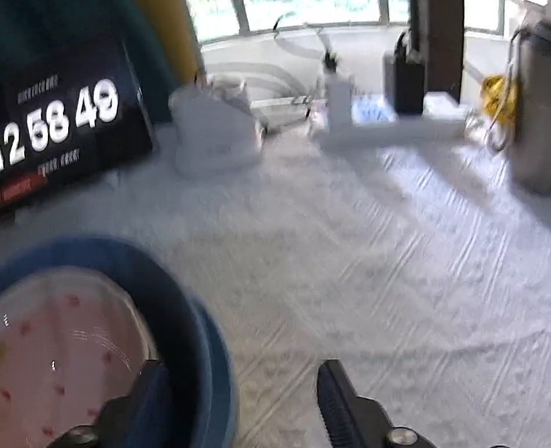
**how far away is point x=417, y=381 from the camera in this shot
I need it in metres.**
It's roughly 0.19 metres from the lens.

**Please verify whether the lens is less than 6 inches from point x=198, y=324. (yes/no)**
Yes

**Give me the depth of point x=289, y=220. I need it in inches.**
Around 12 inches.

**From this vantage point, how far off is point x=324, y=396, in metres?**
0.11 metres from the camera.

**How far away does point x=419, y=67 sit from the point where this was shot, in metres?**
Approximately 0.34 metres.

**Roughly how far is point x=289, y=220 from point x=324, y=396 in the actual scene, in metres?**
Estimated: 0.21 metres.

